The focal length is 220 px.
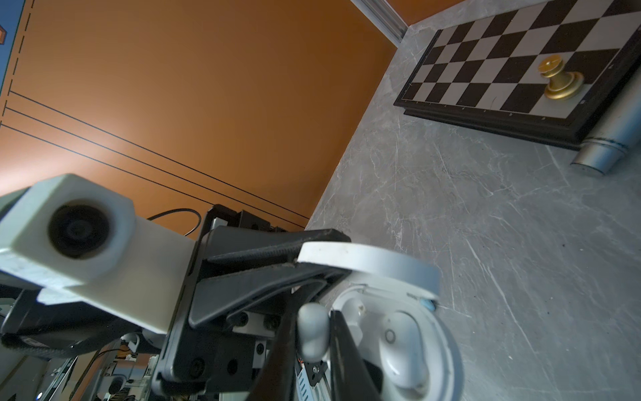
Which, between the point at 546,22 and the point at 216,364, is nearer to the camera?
the point at 216,364

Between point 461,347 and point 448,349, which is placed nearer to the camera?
point 448,349

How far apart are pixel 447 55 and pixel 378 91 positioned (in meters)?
0.246

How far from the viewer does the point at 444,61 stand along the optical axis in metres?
0.415

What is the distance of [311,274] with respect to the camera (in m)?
0.095

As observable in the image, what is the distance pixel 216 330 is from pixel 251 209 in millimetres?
617

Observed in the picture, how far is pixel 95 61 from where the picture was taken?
1.683ft

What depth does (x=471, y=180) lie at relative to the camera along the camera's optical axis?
33.1cm

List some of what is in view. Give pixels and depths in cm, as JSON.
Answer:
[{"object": "open white charging case", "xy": [414, 354], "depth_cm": 7.2}, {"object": "white earbud", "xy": [312, 332], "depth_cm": 8.4}]

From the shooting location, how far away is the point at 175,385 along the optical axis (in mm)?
109

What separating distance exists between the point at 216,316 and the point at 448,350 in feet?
0.319

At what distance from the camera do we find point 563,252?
22.7 cm

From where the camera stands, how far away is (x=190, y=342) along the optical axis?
0.110 m

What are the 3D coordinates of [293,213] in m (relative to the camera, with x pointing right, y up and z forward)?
(-0.067, -0.063, 0.765)

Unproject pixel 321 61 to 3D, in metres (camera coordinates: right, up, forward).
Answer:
(0.024, 0.360, 0.658)

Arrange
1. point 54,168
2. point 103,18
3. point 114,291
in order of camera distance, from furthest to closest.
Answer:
point 54,168 → point 103,18 → point 114,291

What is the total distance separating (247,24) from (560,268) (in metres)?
0.724

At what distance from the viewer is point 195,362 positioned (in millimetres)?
110
